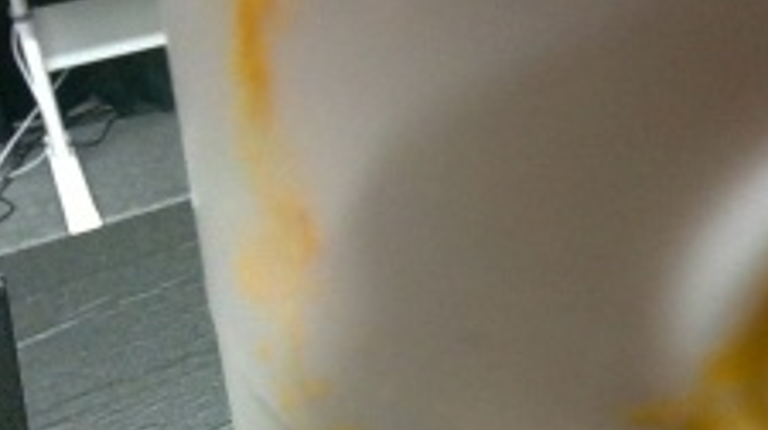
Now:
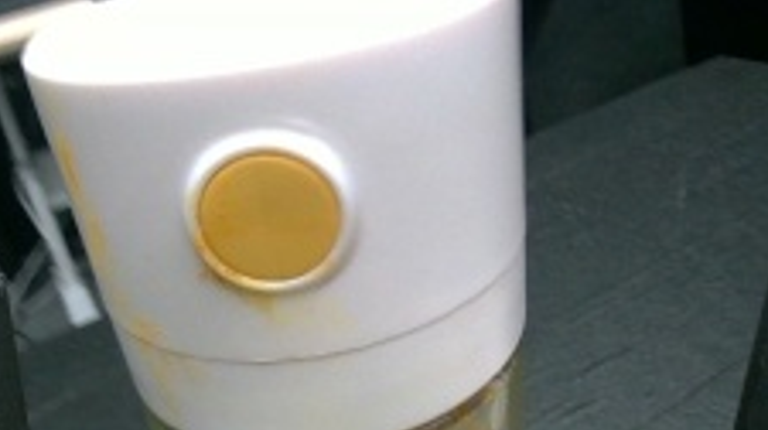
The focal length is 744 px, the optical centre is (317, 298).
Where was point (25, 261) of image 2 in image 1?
[18, 128]
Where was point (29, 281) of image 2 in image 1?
[19, 146]
